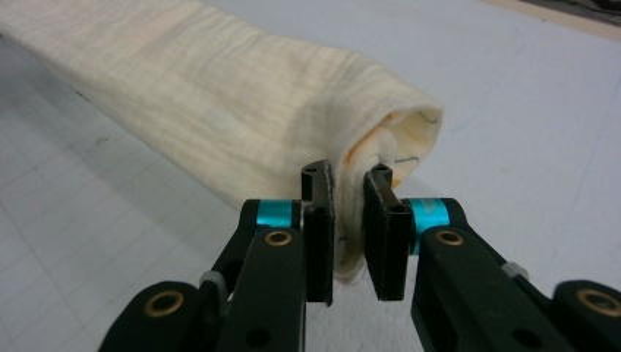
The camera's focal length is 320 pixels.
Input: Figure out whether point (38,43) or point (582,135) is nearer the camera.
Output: point (38,43)
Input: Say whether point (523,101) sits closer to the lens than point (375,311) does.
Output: no
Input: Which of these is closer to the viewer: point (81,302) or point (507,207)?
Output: point (81,302)
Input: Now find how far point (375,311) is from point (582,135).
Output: 0.183 m
